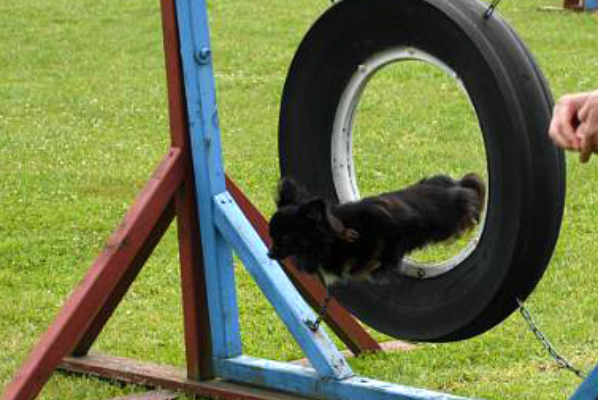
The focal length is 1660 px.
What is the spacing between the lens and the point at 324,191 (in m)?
4.63

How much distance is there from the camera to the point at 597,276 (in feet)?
18.6

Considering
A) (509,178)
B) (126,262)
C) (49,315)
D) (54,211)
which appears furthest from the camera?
(54,211)

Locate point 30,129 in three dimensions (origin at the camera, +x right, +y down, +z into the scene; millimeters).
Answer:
(-1355, -358, 8552)

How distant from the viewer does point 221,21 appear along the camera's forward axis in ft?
38.7

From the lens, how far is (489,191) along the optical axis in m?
3.94

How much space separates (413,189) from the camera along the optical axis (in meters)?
4.24

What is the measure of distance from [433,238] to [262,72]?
578 centimetres

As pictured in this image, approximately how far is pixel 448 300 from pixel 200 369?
95cm

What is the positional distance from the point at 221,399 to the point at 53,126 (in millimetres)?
4196

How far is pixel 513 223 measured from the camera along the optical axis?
387 cm

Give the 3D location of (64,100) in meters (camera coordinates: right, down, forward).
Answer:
(-1.29, -0.55, 9.30)

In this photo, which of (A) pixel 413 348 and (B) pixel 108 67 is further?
(B) pixel 108 67

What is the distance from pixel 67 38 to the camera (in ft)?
37.6

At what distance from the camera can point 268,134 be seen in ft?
26.8

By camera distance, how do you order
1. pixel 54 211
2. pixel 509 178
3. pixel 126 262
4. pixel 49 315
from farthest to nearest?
1. pixel 54 211
2. pixel 49 315
3. pixel 126 262
4. pixel 509 178

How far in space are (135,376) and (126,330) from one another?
631mm

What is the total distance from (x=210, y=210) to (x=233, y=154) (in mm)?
3066

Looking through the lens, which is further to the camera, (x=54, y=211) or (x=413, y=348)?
(x=54, y=211)

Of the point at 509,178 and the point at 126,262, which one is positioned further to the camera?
the point at 126,262

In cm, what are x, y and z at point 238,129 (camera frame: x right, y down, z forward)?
(-30, -35, 831)

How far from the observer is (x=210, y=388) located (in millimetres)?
4686

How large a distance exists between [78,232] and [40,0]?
23.0 feet
